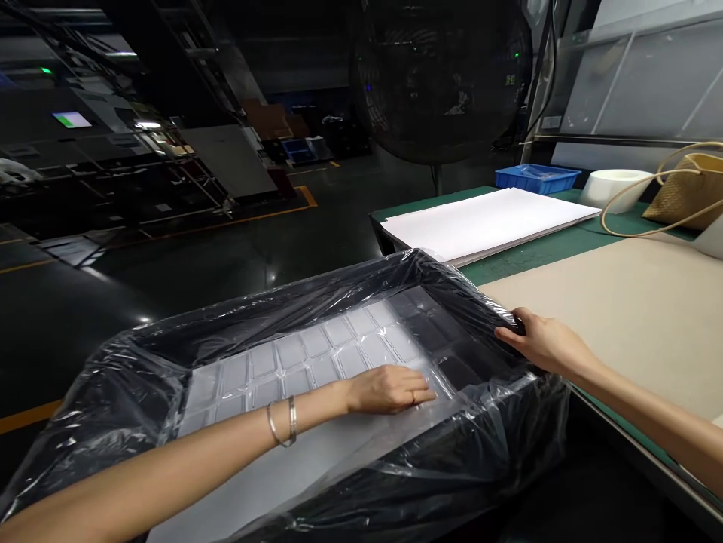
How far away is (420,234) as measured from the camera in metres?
0.57

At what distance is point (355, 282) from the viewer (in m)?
0.49

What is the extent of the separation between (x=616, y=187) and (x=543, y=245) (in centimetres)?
32.8

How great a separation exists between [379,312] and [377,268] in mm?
133

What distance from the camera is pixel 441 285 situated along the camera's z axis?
422 mm

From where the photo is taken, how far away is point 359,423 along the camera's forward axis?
0.35 metres

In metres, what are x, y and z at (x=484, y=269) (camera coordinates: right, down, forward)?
(0.253, -0.006, 0.456)

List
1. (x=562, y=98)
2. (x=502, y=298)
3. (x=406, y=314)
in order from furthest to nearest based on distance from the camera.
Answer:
(x=562, y=98)
(x=406, y=314)
(x=502, y=298)

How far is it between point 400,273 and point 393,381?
0.26m

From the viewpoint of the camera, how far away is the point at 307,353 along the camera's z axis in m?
0.49

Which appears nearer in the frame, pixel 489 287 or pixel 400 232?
pixel 489 287

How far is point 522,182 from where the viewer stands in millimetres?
737

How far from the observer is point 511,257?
1.534 ft

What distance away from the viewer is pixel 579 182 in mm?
691

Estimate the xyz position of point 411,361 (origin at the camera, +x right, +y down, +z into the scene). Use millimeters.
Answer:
(88, 208, 410)

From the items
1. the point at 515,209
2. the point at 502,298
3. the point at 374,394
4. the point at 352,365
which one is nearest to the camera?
the point at 374,394

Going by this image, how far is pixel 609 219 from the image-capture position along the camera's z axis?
0.52m

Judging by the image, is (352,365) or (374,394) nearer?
(374,394)

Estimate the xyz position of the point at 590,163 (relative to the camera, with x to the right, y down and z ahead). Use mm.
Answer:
(772, -489, 663)

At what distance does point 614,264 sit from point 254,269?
7.514 feet

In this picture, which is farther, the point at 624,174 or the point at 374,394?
the point at 624,174

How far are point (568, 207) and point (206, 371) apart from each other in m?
0.95

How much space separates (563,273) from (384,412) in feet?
1.35
